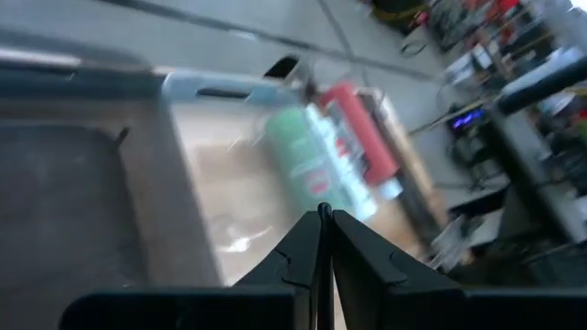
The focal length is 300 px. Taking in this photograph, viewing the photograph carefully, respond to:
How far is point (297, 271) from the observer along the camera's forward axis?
0.06m

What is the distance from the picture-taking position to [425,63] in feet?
14.30

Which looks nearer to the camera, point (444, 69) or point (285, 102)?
point (285, 102)

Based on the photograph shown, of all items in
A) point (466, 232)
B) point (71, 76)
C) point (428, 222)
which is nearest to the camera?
point (71, 76)

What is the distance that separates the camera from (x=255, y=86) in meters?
0.30

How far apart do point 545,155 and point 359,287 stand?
112.3 cm

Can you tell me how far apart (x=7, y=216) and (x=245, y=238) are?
173 millimetres

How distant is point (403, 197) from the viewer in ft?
1.73

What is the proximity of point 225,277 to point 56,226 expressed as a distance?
13.1cm

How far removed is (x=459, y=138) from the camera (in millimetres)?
3645

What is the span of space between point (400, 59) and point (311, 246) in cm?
409.5

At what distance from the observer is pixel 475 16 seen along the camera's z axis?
4.31 meters

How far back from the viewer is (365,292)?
7.0cm

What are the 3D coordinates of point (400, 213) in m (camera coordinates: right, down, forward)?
(0.184, 0.083, 0.516)

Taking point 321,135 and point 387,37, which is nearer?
point 321,135

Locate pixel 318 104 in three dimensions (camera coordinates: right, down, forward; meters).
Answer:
(0.034, -0.082, 0.412)

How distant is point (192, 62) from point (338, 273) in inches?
65.48

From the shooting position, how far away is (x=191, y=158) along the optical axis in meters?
0.30

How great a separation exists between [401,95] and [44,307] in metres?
3.41

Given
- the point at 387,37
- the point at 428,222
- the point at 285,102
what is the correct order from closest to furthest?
the point at 285,102 < the point at 428,222 < the point at 387,37

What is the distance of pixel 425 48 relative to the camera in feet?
15.28

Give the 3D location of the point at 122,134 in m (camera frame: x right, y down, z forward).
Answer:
(-0.145, -0.026, 0.258)
